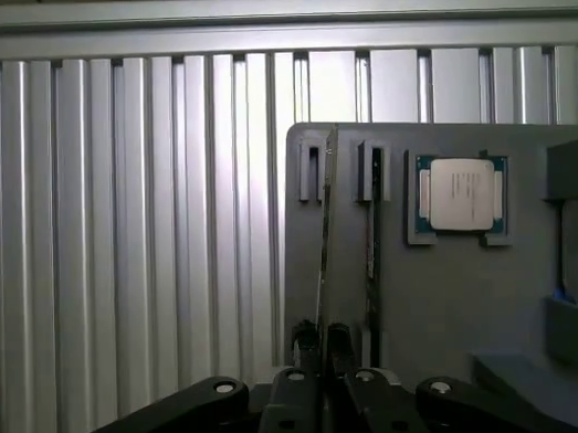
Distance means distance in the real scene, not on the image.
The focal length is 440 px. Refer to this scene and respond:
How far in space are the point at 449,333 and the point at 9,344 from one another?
280 mm

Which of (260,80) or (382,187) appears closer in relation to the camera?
(382,187)

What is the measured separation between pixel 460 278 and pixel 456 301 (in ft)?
0.045

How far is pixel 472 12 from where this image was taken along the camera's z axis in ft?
0.900

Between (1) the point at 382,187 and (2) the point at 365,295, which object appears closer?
(1) the point at 382,187

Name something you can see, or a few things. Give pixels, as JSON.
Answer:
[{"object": "ram stick", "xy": [325, 241]}]

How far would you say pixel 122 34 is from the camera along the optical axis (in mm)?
279

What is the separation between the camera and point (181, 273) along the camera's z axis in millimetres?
278

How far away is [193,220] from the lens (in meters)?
0.278

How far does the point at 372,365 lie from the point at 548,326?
113 millimetres

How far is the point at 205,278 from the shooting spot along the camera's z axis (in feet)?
0.909

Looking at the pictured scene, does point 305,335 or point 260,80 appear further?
point 260,80

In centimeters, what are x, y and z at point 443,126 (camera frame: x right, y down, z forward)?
(9.5, -5.6, 26.8)

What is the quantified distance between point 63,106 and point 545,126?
0.305 metres

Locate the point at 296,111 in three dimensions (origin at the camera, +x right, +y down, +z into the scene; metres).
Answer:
(0.005, -0.067, 0.278)

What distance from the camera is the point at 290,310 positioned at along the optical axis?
27.0 centimetres

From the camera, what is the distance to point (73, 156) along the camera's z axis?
0.279 m

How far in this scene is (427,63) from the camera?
0.910 ft
